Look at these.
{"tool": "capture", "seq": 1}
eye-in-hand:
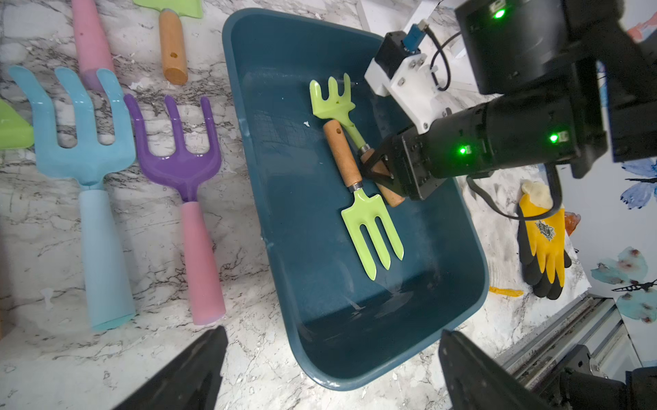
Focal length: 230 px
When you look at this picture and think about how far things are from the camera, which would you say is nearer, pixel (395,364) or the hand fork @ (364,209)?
pixel (395,364)
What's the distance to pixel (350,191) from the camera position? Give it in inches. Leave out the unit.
11.9
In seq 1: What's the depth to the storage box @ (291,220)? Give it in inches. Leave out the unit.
10.3
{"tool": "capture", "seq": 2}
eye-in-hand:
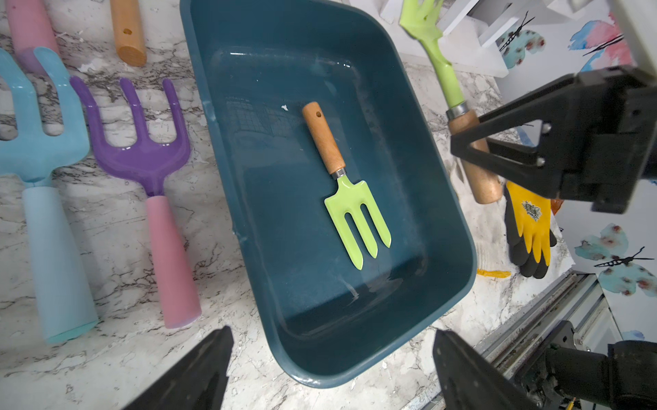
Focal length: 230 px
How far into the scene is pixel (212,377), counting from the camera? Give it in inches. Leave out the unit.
3.2
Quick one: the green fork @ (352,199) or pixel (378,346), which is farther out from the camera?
green fork @ (352,199)
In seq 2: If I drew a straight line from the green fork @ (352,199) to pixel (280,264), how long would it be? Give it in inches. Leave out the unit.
4.6
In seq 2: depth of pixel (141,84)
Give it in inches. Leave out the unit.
9.0
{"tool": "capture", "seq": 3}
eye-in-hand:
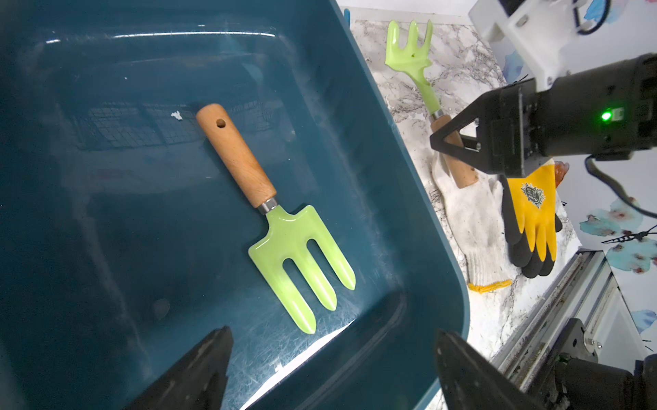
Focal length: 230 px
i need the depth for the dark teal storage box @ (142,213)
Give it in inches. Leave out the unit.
6.7
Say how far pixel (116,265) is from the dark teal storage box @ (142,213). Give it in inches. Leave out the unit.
1.4
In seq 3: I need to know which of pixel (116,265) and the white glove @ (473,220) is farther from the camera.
white glove @ (473,220)
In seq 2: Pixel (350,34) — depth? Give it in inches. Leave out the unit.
12.1
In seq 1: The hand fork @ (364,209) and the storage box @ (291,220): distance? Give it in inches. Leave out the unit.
3.8
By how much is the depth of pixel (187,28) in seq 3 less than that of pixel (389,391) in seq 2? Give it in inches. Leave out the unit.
2.1
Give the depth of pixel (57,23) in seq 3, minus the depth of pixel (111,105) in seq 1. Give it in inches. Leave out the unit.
-2.3
